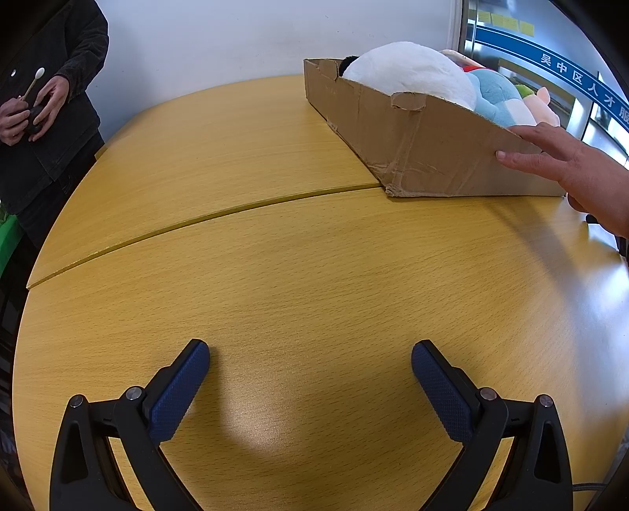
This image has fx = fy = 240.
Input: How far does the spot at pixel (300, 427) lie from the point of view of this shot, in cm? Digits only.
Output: 9.5
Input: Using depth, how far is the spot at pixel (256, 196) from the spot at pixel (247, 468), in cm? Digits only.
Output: 19.2
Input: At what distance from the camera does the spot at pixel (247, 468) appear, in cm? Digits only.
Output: 8.1
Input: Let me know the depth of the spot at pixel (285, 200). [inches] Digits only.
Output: 7.5
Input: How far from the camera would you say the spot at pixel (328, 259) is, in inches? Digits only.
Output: 6.0
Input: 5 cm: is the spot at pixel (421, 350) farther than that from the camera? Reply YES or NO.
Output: YES
